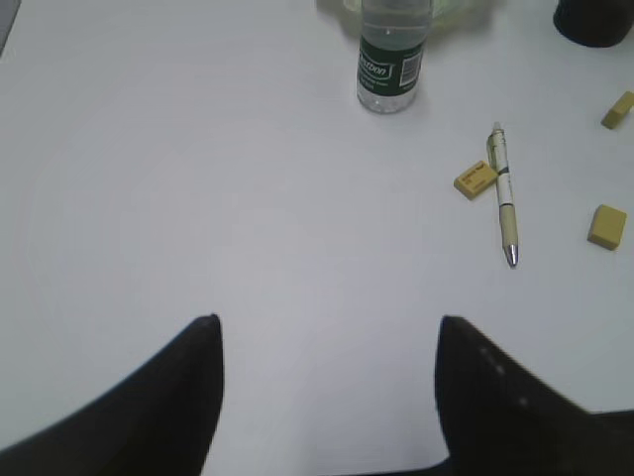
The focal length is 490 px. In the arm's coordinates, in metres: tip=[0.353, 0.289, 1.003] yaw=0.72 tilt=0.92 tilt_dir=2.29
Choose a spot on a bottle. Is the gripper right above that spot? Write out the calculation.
Bottle: pixel (397, 25)
Spot straight below the gripper: (321, 460)
Gap right in the picture: about 0.060 m
Gap up in the picture: about 0.304 m
Picture right, in the arm's axes = (cos(yaw), sin(yaw)) = (cos(0.72), sin(0.72)) = (0.752, 0.659)
Picture up, in the arm's axes = (-sin(yaw), cos(yaw)) = (-0.659, 0.752)
Move = gap right * picture right + gap up * picture up = 0.060 * (0.752, 0.659) + 0.304 * (-0.659, 0.752) = (-0.155, 0.268) m
Goal = tip + move = (0.353, 0.289) + (-0.155, 0.268) = (0.198, 0.557) m
Length of the move = sqrt((-0.155)^2 + 0.268^2) = 0.310 m
Lined up (within 0.02 m)? 0.310 >= 0.02, so no
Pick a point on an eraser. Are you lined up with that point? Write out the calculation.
Eraser: pixel (480, 176)
Spot straight below the gripper: (321, 460)
Gap right in the picture: about 0.137 m
Gap up in the picture: about 0.219 m
Picture right, in the arm's axes = (cos(yaw), sin(yaw)) = (cos(0.72), sin(0.72)) = (0.752, 0.659)
Picture up, in the arm's axes = (-sin(yaw), cos(yaw)) = (-0.659, 0.752)
Move = gap right * picture right + gap up * picture up = 0.137 * (0.752, 0.659) + 0.219 * (-0.659, 0.752) = (-0.041, 0.255) m
Goal = tip + move = (0.353, 0.289) + (-0.041, 0.255) = (0.312, 0.544) m
Length of the move = sqrt((-0.041)^2 + 0.255^2) = 0.258 m
Lined up (within 0.02 m)? 0.258 >= 0.02, so no
